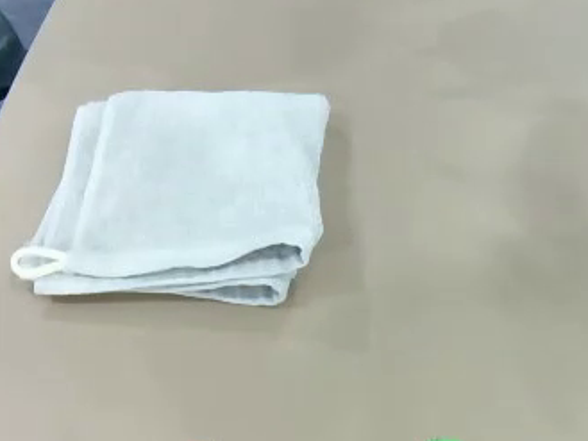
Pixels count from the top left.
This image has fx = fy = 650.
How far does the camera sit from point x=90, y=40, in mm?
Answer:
Approx. 572 mm.
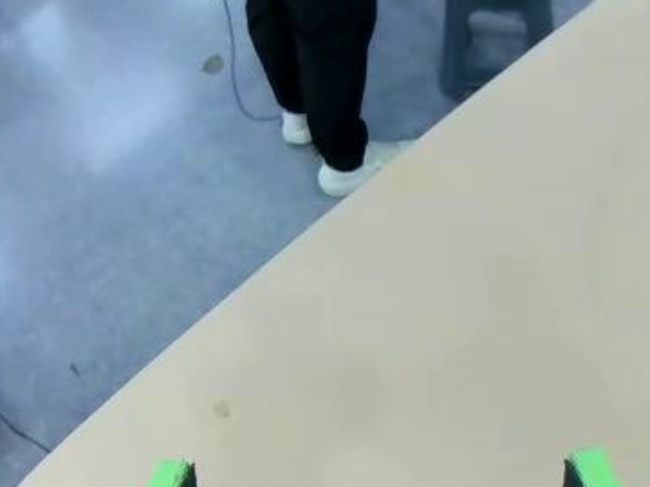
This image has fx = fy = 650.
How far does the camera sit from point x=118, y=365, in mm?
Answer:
Approx. 1746 mm.
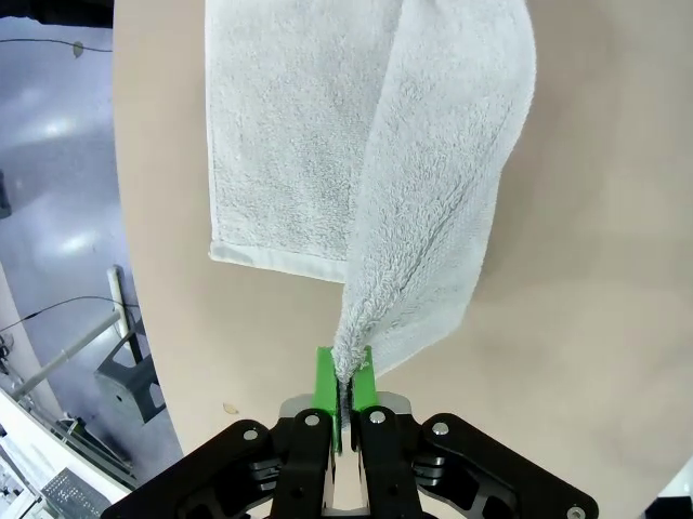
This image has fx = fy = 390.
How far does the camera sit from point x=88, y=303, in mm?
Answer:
Approx. 1937 mm.
